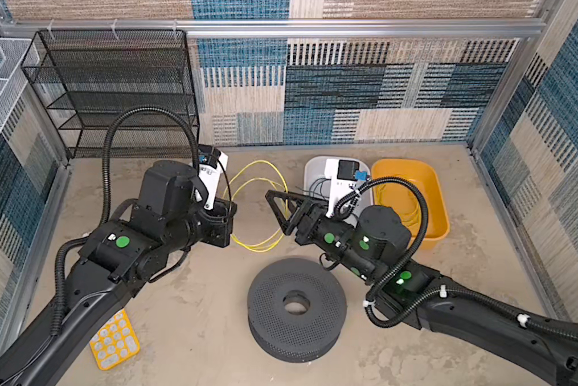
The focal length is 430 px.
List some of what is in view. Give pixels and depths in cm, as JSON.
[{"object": "dark grey foam spool", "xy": [296, 337], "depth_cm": 81.9}, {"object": "black wire shelf rack", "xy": [82, 82], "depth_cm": 110.1}, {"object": "yellow calculator", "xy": [117, 342], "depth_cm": 86.7}]
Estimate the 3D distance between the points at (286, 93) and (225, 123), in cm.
18.9
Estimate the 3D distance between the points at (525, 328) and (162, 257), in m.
0.425
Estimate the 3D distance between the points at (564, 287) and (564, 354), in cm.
61.8
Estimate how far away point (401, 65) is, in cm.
109.6
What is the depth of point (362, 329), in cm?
90.1
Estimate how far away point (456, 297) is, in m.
0.549
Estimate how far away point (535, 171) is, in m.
1.041
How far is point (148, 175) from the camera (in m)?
0.530
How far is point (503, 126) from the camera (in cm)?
116.5
